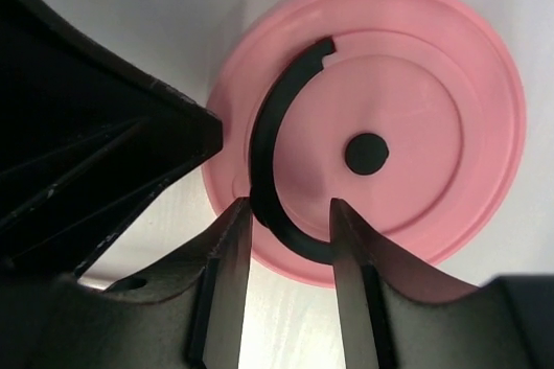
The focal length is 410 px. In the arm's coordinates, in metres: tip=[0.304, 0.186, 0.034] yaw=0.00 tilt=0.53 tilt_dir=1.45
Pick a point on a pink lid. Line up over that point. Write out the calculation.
Pink lid: pixel (426, 109)
Spot straight below the gripper: (288, 194)
Offset right in the picture ≈ 0.053 m
Offset up in the picture ≈ 0.032 m
Picture right, in the arm's axes = (cos(yaw), sin(yaw)) = (cos(0.00), sin(0.00)) = (1.000, 0.000)
Picture up, in the arm's axes = (-sin(yaw), cos(yaw)) = (0.000, 1.000)
Move = offset right × picture right + offset up × picture up = 0.053 × (1.000, 0.000) + 0.032 × (0.000, 1.000) = (0.053, 0.032) m
Target = tip + move = (0.304, 0.186) + (0.053, 0.032) = (0.357, 0.218) m
Length of the move = √(0.053² + 0.032²) = 0.062 m
Lined up before moving (within 0.02 m)? 0.062 ≥ 0.02, so no
